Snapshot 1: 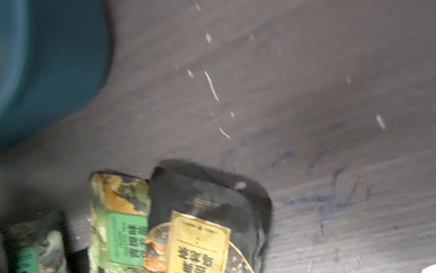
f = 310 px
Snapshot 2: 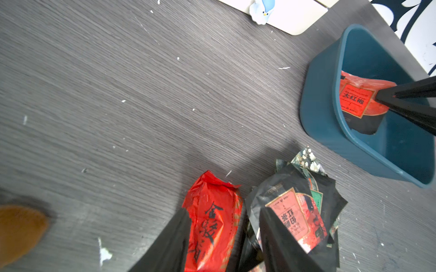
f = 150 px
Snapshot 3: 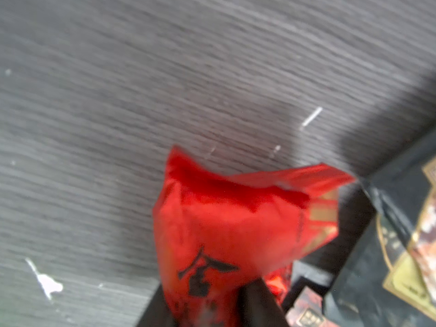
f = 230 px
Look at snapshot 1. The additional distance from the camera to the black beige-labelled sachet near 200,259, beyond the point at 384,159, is 44mm.
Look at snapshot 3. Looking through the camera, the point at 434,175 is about 78mm away.
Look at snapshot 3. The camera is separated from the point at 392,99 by 87mm.
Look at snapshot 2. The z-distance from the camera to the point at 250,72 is 209mm.
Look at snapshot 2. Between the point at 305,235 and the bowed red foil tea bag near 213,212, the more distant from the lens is the point at 305,235.
